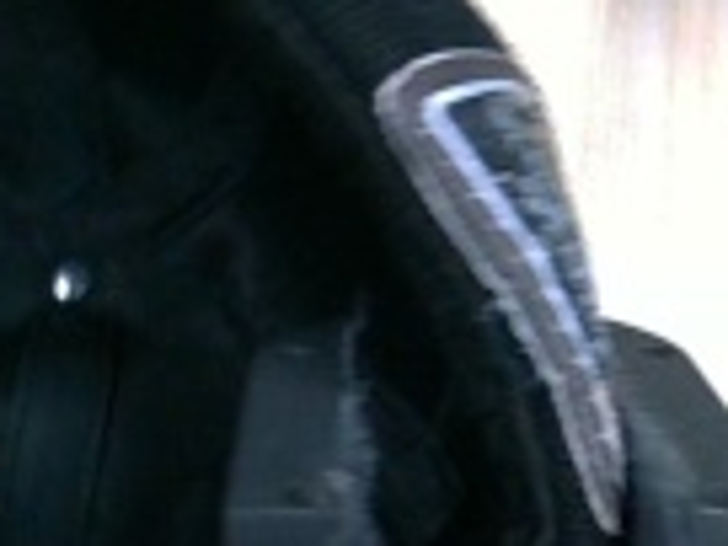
The picture puts pixel (377, 24) at a depth of 8.4 cm.
The range from the camera to pixel (554, 82) is 21.0 cm.
The vector from pixel (591, 521) to pixel (554, 82) has a length of 13.7 cm.
Measured from the camera, pixel (703, 2) is 21.4 cm away.
Between pixel (591, 521) and pixel (596, 141), the nearer to the camera turns out to be pixel (591, 521).
